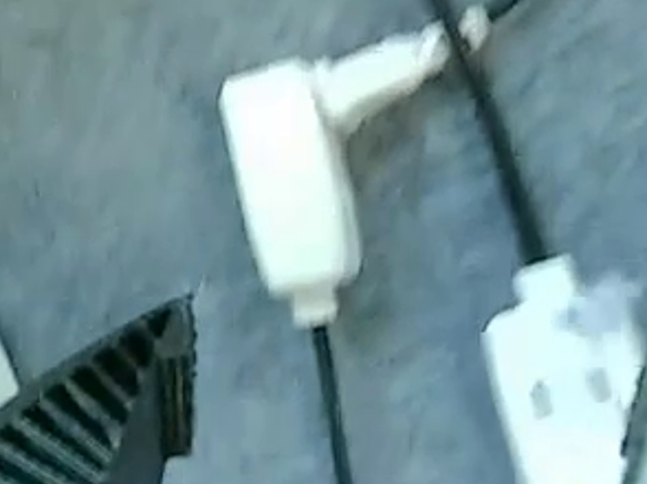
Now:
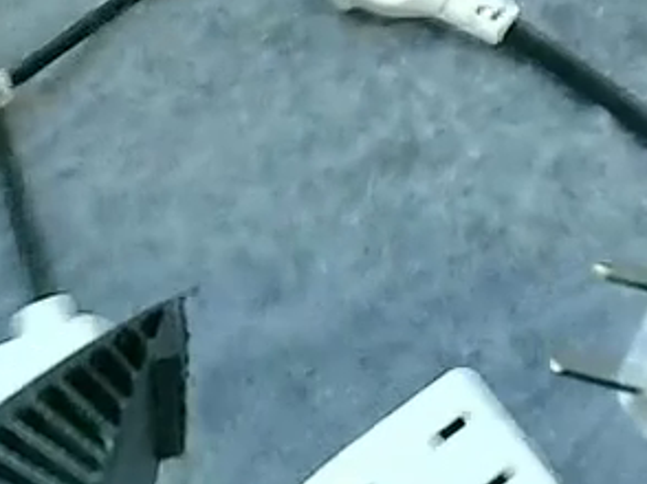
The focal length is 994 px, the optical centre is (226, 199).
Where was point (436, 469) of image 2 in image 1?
out of view
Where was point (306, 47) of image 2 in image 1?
out of view
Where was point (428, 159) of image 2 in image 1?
out of view
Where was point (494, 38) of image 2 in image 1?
out of view
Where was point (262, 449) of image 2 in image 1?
out of view
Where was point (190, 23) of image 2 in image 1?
out of view
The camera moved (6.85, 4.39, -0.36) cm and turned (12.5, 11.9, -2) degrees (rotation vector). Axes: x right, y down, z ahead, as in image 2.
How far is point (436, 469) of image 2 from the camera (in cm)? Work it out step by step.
In image 1: out of view, so can't triangulate
Depth ≈ 19.3 cm
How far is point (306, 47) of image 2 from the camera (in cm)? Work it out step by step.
In image 1: out of view, so can't triangulate
Depth ≈ 25.6 cm
